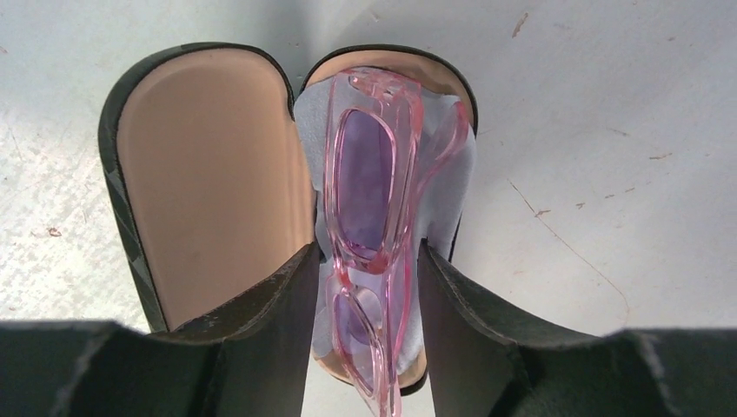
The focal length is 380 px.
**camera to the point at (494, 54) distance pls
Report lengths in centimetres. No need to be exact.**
14

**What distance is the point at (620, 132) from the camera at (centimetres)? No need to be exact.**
17

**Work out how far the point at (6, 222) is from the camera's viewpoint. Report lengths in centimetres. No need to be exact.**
14

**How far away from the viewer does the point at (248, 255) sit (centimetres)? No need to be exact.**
14

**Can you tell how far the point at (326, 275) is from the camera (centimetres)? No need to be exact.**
15

